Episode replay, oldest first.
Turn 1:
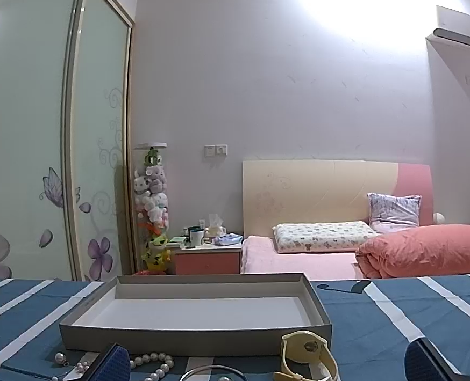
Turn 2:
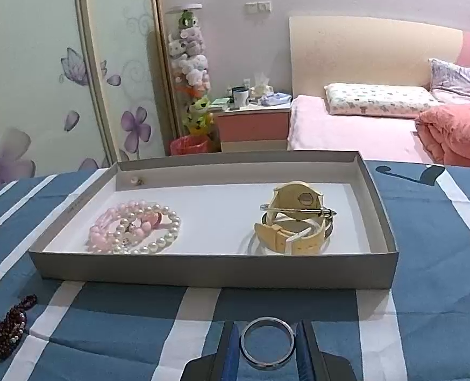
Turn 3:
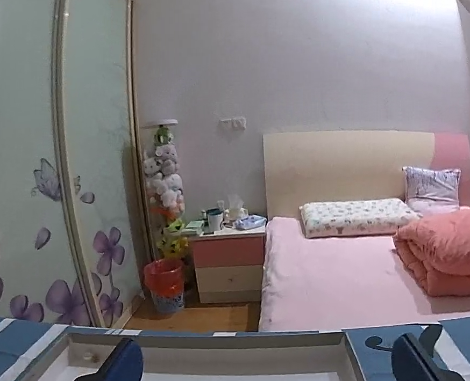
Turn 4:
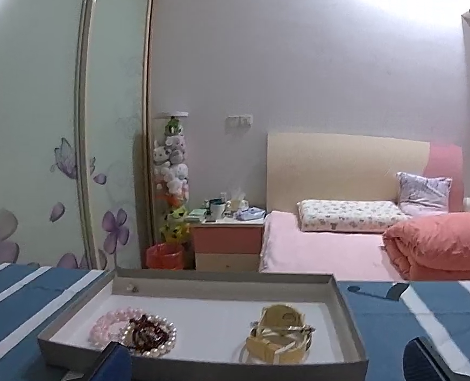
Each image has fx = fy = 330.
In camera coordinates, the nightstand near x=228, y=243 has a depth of 2.08 metres.
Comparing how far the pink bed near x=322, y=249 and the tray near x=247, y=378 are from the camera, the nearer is the tray.
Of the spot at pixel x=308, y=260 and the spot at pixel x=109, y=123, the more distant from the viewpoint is the spot at pixel x=109, y=123.
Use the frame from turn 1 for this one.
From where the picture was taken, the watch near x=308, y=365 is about 0.31 metres away.
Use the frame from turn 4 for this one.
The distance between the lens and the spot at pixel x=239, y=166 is 2.37 metres.
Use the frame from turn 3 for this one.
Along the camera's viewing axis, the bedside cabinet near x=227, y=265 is 1.96 metres out.
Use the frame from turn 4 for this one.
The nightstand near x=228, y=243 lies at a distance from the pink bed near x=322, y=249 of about 0.70 metres.
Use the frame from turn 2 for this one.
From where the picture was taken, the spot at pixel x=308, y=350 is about 0.09 metres away.
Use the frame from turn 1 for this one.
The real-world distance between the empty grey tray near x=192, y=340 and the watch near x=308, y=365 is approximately 0.13 metres.
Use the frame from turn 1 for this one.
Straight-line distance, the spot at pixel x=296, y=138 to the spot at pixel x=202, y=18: 1.28 metres.
